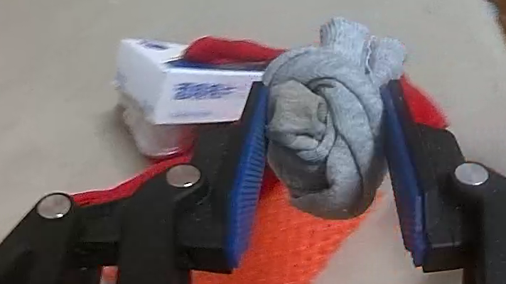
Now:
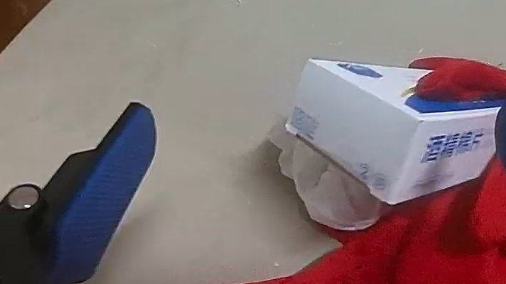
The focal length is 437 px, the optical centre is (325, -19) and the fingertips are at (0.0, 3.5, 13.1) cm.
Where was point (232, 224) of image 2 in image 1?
[93, 158]
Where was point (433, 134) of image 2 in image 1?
[179, 81]
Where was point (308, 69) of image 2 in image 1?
[120, 46]
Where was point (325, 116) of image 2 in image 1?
[127, 74]
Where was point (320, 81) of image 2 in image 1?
[125, 52]
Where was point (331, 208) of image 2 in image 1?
[147, 141]
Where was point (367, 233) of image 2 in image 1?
[168, 158]
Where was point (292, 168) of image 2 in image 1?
[131, 119]
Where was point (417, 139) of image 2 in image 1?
[167, 84]
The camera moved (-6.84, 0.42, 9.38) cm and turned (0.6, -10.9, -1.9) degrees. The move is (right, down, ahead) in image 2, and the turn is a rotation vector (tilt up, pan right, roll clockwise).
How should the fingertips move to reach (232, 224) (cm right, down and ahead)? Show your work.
Match in image 1: (93, 158)
Lens distortion: too large to triangulate
Depth ≈ 18.4 cm
Right of the camera ≈ -4.5 cm
Down from the camera ≈ 11.7 cm
From the fingertips = (right, down, depth) - fingertips = (-4.5, 11.7, 18.4) - (0.0, 3.5, 13.1) = (-4.5, 8.2, 5.3) cm
Would the fingertips close on that exact spot? no
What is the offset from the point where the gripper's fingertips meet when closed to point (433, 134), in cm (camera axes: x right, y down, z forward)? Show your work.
Match in image 1: (179, 81)
Lens distortion: too large to triangulate
Depth ≈ 12.8 cm
Right of the camera ≈ 3.4 cm
Down from the camera ≈ 4.8 cm
From the fingertips = (right, down, depth) - fingertips = (3.4, 4.8, 12.8) - (0.0, 3.5, 13.1) = (3.4, 1.3, -0.3) cm
Would the fingertips close on that exact spot? maybe
